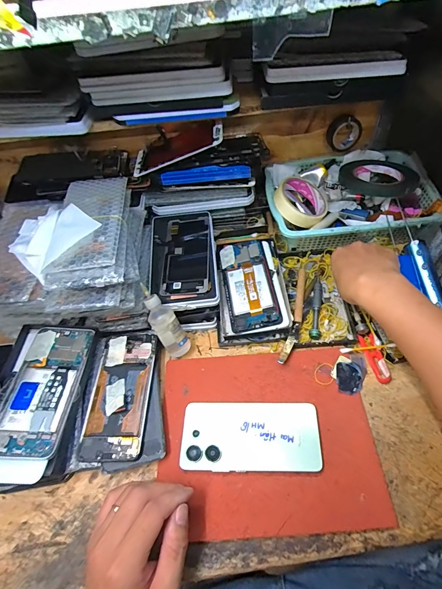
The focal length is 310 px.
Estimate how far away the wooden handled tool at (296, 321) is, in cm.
44.8
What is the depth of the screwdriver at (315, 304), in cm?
46.5
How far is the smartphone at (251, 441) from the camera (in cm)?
36.5
